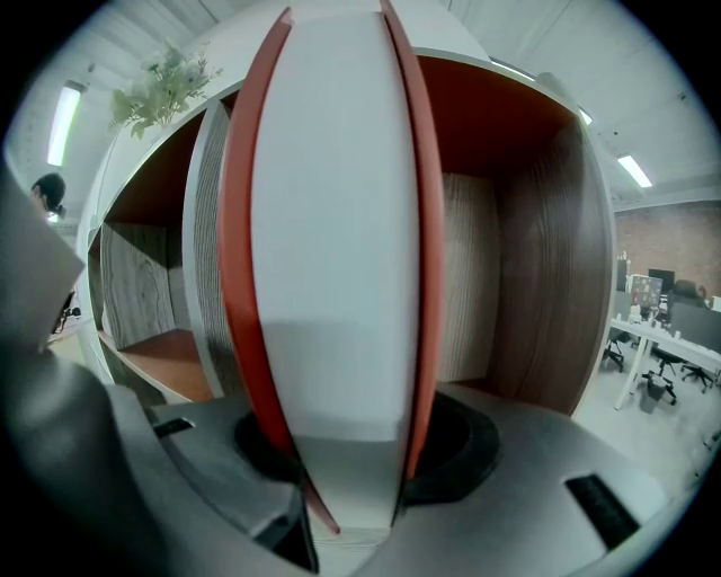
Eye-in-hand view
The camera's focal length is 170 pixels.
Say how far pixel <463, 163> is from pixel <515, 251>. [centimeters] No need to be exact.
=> Around 11 cm
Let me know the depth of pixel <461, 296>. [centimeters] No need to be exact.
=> Around 18 cm
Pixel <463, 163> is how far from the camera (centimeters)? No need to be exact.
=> Around 14 cm
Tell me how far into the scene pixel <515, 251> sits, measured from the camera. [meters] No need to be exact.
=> Around 0.14 m
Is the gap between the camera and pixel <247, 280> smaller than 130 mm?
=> Yes
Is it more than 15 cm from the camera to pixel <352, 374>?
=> No
